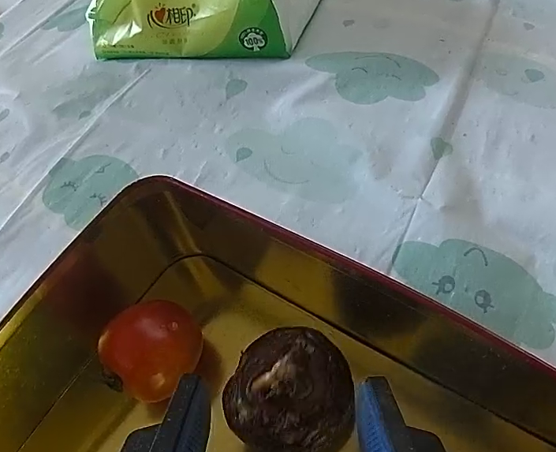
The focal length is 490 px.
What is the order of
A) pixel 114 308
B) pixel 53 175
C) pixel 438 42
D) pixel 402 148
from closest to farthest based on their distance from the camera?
pixel 114 308, pixel 402 148, pixel 53 175, pixel 438 42

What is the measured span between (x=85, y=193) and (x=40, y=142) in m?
0.067

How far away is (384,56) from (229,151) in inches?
4.16

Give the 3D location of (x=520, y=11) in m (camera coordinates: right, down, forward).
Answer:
(0.163, -0.148, 0.276)

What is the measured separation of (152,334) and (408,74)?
187 millimetres

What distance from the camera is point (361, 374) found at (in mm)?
153

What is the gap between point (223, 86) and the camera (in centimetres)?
25.7

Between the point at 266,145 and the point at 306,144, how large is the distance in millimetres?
19

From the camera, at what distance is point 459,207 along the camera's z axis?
188mm

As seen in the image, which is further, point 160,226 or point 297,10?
point 297,10

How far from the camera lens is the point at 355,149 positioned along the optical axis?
0.215 meters

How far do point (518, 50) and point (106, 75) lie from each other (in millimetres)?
256

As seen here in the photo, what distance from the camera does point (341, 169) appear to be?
20.9 cm

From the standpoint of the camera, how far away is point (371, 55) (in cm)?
25.9

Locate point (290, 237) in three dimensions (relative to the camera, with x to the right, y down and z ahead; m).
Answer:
(0.003, 0.003, 0.134)

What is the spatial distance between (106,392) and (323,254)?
0.317ft

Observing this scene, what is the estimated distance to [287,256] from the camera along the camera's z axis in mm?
142

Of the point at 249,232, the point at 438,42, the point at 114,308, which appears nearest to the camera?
the point at 249,232

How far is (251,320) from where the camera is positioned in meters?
0.170

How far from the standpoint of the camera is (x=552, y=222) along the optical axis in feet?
0.580

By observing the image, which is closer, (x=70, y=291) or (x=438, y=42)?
(x=70, y=291)

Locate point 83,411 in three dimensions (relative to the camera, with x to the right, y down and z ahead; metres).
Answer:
(-0.071, 0.067, 0.158)
